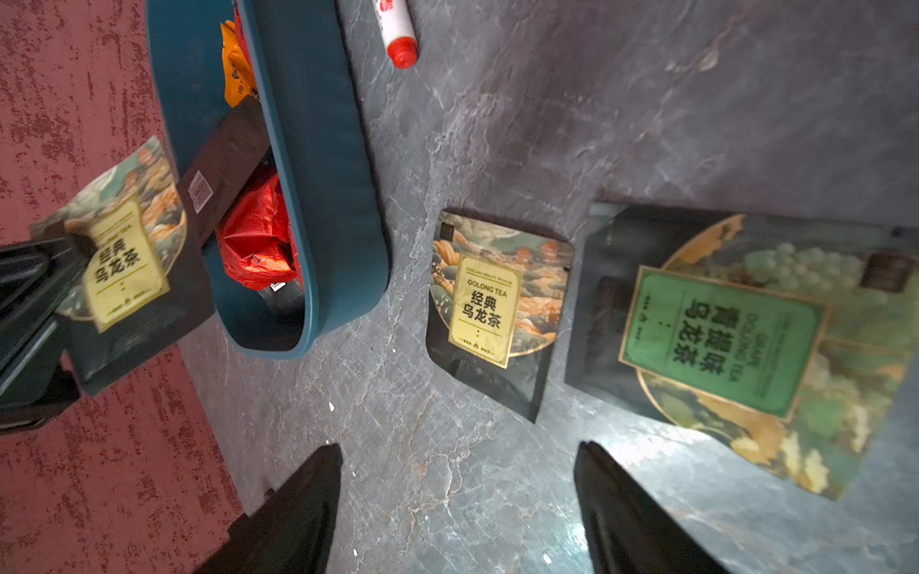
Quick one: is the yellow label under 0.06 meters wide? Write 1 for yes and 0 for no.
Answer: 1
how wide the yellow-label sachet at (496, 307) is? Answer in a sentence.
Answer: The yellow-label sachet at (496, 307) is approximately 0.036 meters in width.
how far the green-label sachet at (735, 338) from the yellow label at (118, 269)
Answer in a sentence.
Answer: Measured in 3D, the distance from the green-label sachet at (735, 338) to the yellow label is 0.252 meters.
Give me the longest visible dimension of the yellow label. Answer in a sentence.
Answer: Lengthwise, the yellow label comes in at around 0.046 meters.
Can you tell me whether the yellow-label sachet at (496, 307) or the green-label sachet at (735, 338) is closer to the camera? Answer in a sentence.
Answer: In this photo, of the yellow-label sachet at (496, 307) and the green-label sachet at (735, 338), the one closer to the camera is the green-label sachet.
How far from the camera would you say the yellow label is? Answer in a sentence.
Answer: From the lens, the yellow label is about 0.147 meters away.
